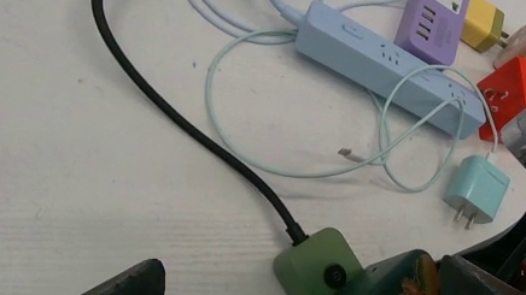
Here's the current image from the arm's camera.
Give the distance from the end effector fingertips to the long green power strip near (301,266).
15.8 centimeters
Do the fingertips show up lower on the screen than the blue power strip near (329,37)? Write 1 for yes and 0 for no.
1
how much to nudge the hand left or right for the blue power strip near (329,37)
1.1 centimeters to the right
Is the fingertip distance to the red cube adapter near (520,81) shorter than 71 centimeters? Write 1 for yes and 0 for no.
1
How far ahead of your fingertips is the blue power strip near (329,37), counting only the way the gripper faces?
23.8 centimeters
